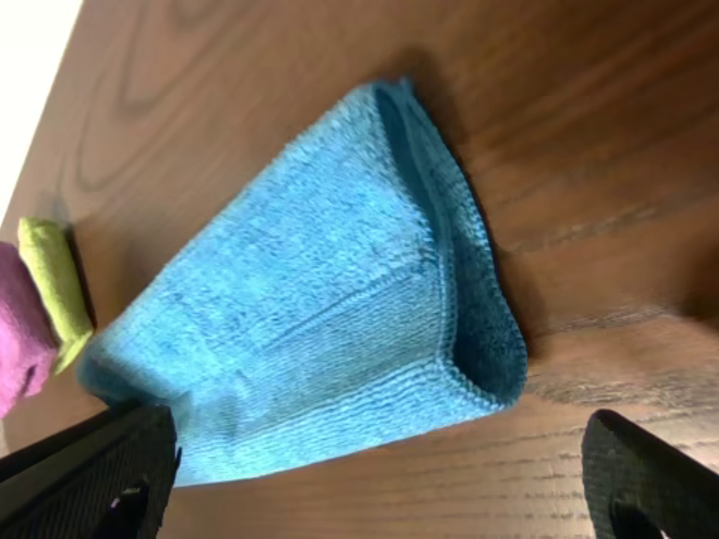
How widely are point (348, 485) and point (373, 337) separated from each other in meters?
0.079

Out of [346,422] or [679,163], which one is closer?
[679,163]

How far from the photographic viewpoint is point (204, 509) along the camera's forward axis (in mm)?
308

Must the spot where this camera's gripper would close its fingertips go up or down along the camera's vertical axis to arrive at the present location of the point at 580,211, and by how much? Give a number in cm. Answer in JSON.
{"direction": "up", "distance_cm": 5.0}

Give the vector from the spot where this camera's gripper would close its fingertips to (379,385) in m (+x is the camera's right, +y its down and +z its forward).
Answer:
(0.003, 0.002, 0.057)

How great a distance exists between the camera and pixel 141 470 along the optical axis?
85 mm

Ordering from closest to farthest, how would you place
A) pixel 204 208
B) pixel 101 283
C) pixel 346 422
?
1. pixel 346 422
2. pixel 204 208
3. pixel 101 283

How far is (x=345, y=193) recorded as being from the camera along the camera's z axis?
160mm

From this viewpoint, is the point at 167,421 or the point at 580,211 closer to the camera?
the point at 167,421

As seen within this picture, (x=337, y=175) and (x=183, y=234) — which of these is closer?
(x=337, y=175)

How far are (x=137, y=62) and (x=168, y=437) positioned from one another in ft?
0.940

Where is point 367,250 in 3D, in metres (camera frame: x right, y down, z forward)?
(0.003, -0.006, 0.166)

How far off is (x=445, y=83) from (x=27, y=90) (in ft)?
1.497

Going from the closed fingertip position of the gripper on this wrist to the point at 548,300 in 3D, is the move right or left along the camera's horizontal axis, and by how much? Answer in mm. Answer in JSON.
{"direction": "right", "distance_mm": 51}

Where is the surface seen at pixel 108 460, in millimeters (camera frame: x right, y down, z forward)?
(-38, 29, 74)

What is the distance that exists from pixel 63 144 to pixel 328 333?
371 millimetres

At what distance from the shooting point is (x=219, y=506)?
29.2cm

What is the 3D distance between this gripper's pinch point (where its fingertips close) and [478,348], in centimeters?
6.2

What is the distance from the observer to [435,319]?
144 mm

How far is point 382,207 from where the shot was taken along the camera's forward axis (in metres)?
0.154

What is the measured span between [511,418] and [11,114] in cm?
54.0

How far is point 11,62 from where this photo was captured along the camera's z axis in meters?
0.416

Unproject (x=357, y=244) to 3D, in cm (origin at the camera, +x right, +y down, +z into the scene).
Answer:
(-0.1, -0.8, 16.8)

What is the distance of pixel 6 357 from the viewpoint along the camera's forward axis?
428 mm

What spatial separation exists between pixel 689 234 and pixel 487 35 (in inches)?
3.08

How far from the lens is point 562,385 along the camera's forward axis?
136 mm

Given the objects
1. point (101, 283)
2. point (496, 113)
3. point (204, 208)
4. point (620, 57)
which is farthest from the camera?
point (101, 283)
